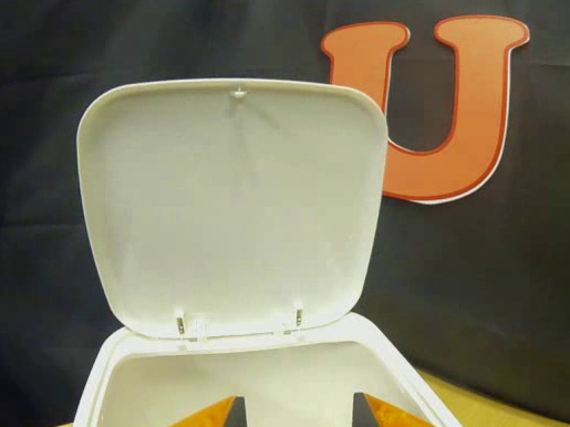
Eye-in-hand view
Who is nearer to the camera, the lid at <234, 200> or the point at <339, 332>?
the lid at <234, 200>
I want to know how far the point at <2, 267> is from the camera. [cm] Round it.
70 centimetres
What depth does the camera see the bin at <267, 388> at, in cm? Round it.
26 centimetres
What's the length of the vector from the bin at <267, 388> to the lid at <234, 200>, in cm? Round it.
18 centimetres
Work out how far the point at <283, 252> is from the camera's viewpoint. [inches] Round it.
9 inches
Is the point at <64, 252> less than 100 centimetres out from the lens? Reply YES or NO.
YES
